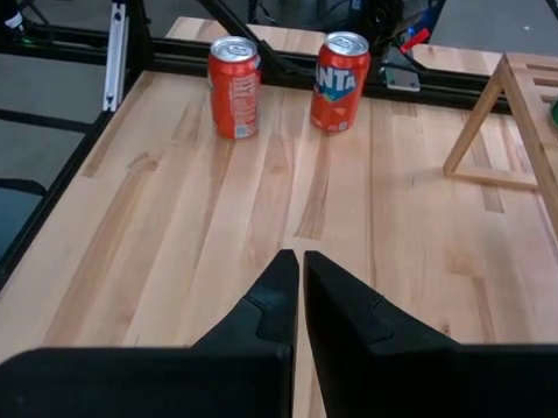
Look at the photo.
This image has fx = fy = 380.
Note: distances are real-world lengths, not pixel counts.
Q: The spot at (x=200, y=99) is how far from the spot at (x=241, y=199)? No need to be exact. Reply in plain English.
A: 21cm or so.
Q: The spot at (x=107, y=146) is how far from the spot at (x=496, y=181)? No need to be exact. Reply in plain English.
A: 52cm or so.
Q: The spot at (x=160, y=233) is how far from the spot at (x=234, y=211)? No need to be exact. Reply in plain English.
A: 9cm or so.
